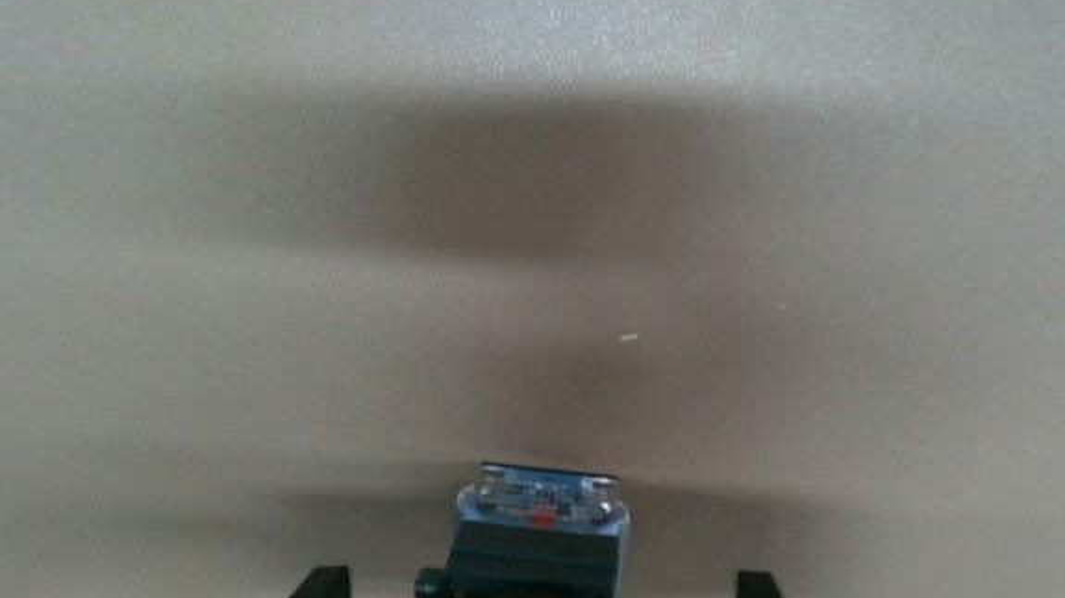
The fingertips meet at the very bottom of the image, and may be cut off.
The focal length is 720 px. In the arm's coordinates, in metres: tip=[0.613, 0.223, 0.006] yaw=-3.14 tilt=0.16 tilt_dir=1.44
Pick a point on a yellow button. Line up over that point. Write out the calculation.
Yellow button: pixel (536, 578)
Spot straight below the gripper: (553, 566)
Offset right in the image ≈ 0.000 m
Offset up in the image ≈ 0.023 m
Image right, in the arm's axes = (cos(yaw), sin(yaw)) = (cos(-3.14), sin(-3.14)) = (-1.000, -0.002)
Image up, in the arm's axes = (-sin(yaw), cos(yaw)) = (0.002, -1.000)
Move = offset right * image right + offset up * image up = 0.000 * (-1.000, -0.002) + 0.023 * (0.002, -1.000) = (0.000, -0.023) m
Target = tip + move = (0.613, 0.223) + (0.000, -0.023) = (0.613, 0.200) m
Length of the move = sqrt(0.000^2 + (-0.023)^2) = 0.023 m
Lined up before the move (within 0.02 m)? 0.023 >= 0.02, so no
